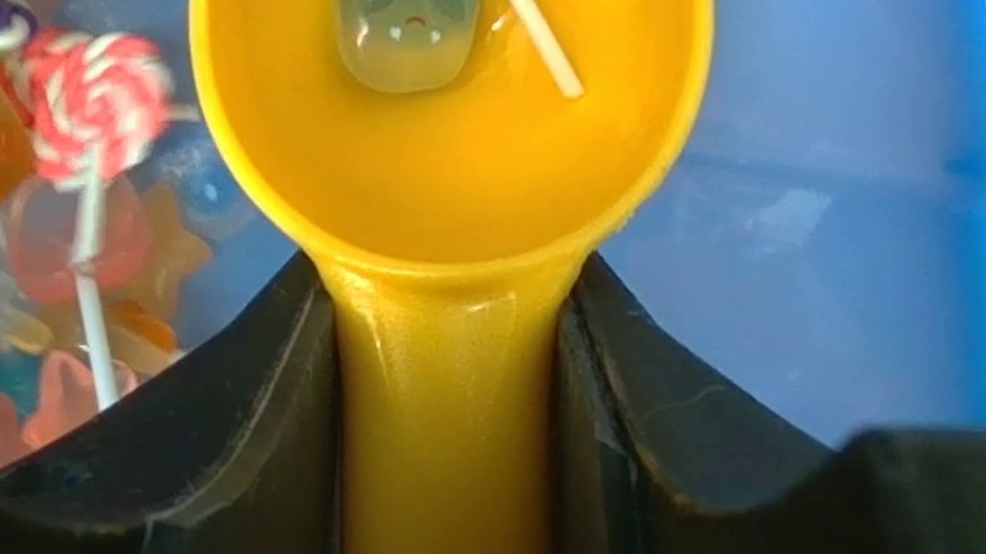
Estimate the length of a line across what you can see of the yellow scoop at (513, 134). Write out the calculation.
Physical size: about 4.9 cm
Endpoints: (219, 143), (686, 130)
Size in the image = sqrt((686 - 219)^2 + (143 - 130)^2) = 467 px
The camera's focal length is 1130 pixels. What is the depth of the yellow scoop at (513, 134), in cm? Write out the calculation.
Depth = focal length * physical size / size in the image = 1130 * 4.9 / 467 = 11.9 cm
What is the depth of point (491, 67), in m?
0.140
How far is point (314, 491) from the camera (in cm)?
10.6
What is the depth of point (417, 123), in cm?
13.4
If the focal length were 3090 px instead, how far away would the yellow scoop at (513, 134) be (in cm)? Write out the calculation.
Depth = focal length * physical size / size in the image = 3090 * 4.9 / 467 = 32.4 cm
